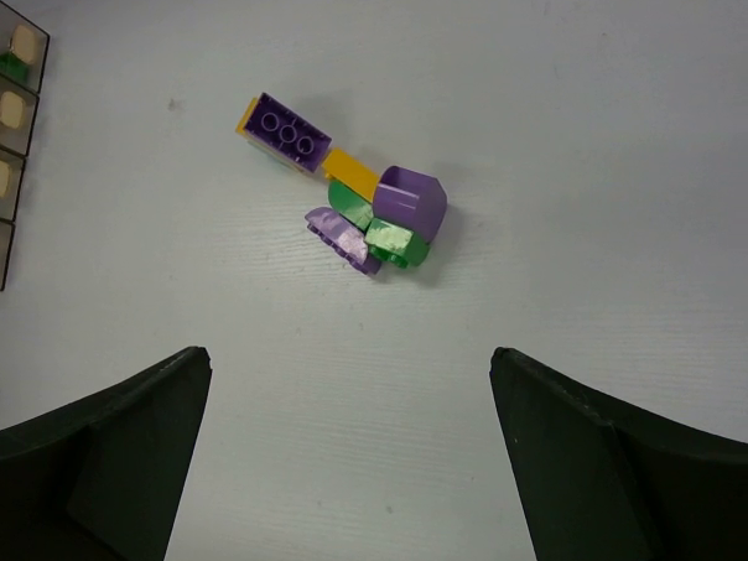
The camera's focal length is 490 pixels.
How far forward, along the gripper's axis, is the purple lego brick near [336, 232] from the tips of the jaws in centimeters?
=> Around 18 centimeters.
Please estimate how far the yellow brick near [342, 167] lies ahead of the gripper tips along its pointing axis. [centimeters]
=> Around 22 centimeters.
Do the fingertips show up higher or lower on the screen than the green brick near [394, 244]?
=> Lower.
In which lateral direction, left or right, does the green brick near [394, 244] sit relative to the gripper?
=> Right.
